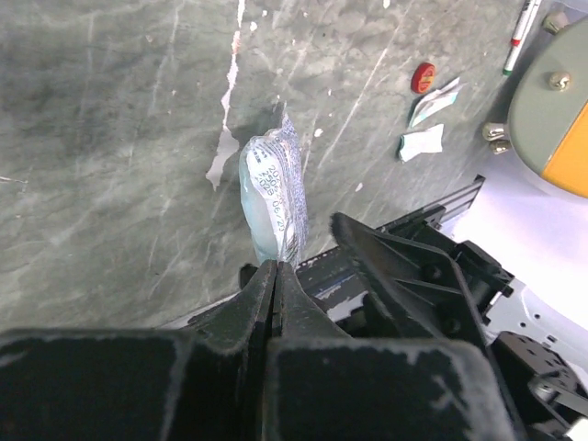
Which would the camera see as farther away: the spot at pixel (390, 247) or the spot at pixel (297, 68)? The spot at pixel (297, 68).
Work out which of the spot at pixel (293, 106) and the spot at pixel (67, 251) is closer to the camera. The spot at pixel (67, 251).
What's the depth to the spot at pixel (78, 152)? A rough figure will do. Don't use digits. One hundred fifty millimetres.
Quick one: depth of the spot at pixel (93, 208)? A rough figure will do. Don't use digits. One hundred sixty-nine millimetres.
